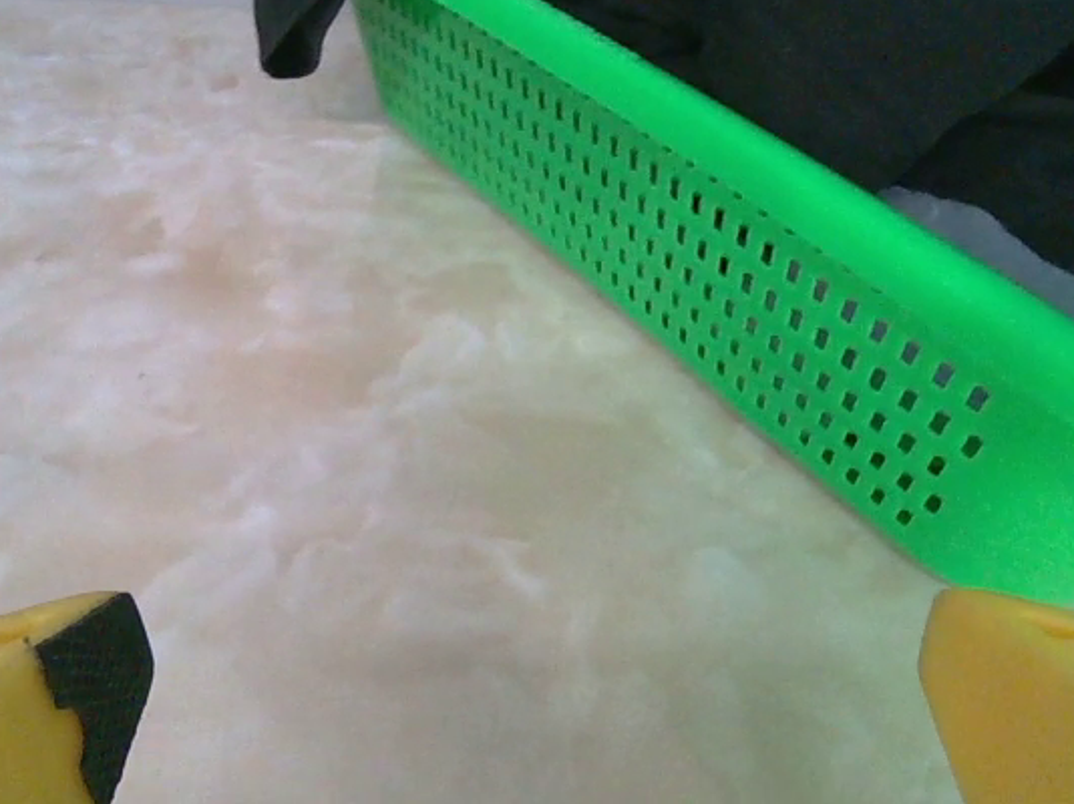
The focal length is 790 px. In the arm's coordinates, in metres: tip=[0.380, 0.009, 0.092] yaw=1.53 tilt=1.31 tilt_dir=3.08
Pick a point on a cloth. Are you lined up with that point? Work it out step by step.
Cloth: pixel (879, 39)
Where the gripper would land, going straight down: below the image
Gap right in the image ≈ 0.081 m
Gap up in the image ≈ 0.136 m
Image right, in the arm's axes = (cos(yaw), sin(yaw)) = (cos(1.53), sin(1.53)) = (0.041, 0.999)
Image up, in the arm's axes = (-sin(yaw), cos(yaw)) = (-0.999, 0.041)
Move = gap right · image right + gap up · image up = 0.081 · (0.041, 0.999) + 0.136 · (-0.999, 0.041) = (-0.133, 0.086) m
Goal = tip + move = (0.380, 0.009) + (-0.133, 0.086) = (0.247, 0.095) m
Distance to move = √((-0.133)² + 0.086²) = 0.158 m
Lined up (within 0.02 m)? 0.158 ≥ 0.02, so no
